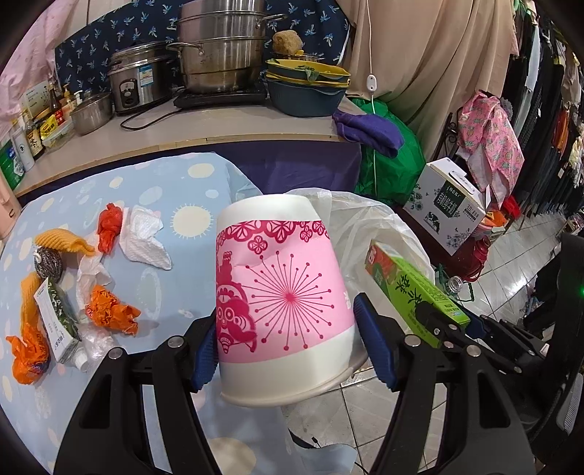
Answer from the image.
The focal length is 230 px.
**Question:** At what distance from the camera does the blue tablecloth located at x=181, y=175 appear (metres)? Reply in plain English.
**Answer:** I'd estimate 0.386 m.

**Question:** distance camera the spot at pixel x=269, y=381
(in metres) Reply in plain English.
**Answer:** Close to 0.072 m.

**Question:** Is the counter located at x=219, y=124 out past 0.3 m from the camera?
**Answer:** Yes

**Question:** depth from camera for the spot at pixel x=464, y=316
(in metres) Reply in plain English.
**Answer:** I'd estimate 0.138 m.

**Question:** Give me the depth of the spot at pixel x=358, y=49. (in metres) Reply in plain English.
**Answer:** 0.647 m from the camera.

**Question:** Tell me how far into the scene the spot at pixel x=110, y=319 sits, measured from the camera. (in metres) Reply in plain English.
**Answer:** It's roughly 0.168 m from the lens.

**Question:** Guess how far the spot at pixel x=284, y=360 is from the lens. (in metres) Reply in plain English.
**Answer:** I'd estimate 0.076 m.

